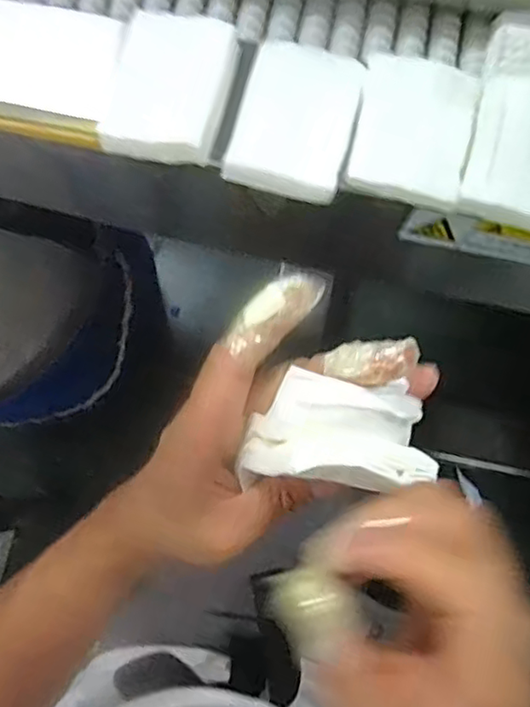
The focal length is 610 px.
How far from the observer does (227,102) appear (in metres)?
0.405

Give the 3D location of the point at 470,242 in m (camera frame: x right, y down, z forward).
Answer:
(0.145, -0.079, 0.447)

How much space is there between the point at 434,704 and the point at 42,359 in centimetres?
75.9

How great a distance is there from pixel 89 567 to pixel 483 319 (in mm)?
1184

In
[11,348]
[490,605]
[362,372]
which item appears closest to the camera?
[490,605]

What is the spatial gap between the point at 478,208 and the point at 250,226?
67.3cm

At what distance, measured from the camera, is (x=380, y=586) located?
23.0cm

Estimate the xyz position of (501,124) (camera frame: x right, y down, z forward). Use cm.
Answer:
(15.1, -14.7, 40.4)

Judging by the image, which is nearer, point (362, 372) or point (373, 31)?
point (362, 372)

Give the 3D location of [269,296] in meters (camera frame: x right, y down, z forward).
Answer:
(0.001, -0.025, 0.264)

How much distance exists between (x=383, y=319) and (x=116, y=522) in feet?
3.919

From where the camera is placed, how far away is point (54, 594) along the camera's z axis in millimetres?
349

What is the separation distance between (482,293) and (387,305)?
0.219m

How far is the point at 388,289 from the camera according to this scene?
4.774 ft

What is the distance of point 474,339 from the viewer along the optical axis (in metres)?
1.384

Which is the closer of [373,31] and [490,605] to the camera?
[490,605]

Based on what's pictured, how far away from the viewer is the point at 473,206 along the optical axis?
0.404 metres

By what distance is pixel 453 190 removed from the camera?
393 millimetres

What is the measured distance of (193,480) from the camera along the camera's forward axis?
0.293 metres

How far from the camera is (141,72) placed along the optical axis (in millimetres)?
412

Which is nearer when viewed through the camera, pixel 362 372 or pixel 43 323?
pixel 362 372

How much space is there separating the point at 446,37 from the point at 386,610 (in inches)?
18.55

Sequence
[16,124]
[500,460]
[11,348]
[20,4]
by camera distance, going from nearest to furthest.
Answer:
[16,124], [20,4], [11,348], [500,460]
